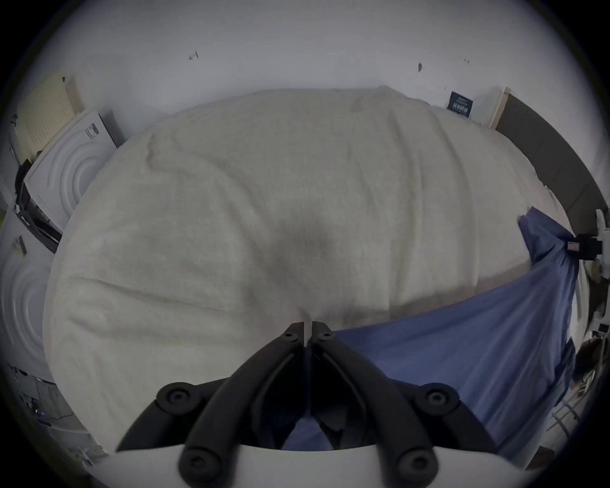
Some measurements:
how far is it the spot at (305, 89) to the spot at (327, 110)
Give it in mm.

285mm

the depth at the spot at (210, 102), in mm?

518mm

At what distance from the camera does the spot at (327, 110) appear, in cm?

35.5cm

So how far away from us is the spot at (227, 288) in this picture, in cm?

15.3cm

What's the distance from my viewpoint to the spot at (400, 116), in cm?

35.2cm

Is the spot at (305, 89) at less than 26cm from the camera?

no

